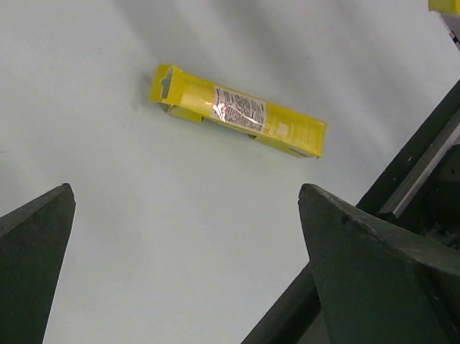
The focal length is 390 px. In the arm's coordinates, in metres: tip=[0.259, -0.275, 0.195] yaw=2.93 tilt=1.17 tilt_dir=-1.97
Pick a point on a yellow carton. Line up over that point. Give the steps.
Yellow carton: at (196, 99)
Where the gripper would land: (96, 221)
Error right in the picture ≈ 0.072 m
Error up in the picture ≈ 0.102 m
Picture right, in the arm's axes = (cos(yaw), sin(yaw)) = (cos(2.93), sin(2.93)) = (-0.978, 0.210)
Picture up, in the arm's axes = (-sin(yaw), cos(yaw)) = (-0.210, -0.978)
Move = error right * picture right + error up * picture up = 0.072 * (-0.978, 0.210) + 0.102 * (-0.210, -0.978) = (-0.092, -0.085) m
New position = tip + move = (0.259, -0.275) + (-0.092, -0.085) = (0.167, -0.360) m
Length of the move = sqrt((-0.092)^2 + (-0.085)^2) = 0.125 m
Lined up before moving (within 0.02 m)? 0.125 >= 0.02, so no
